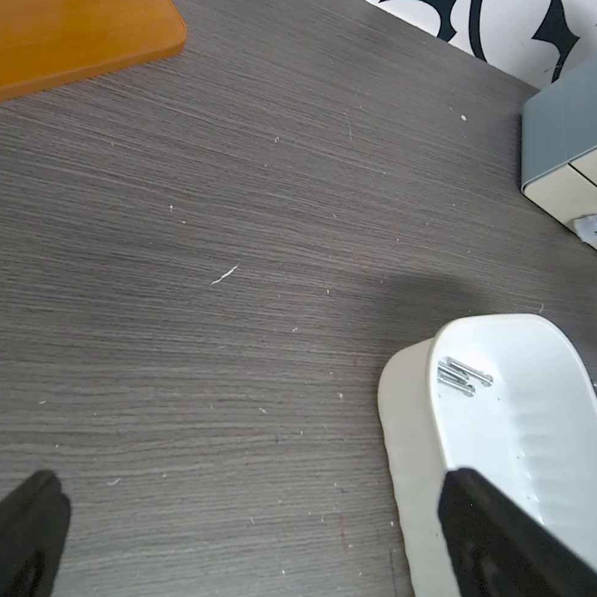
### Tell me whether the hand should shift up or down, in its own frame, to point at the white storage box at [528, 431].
down

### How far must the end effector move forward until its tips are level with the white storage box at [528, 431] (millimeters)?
181

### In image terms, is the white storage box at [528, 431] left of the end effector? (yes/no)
no

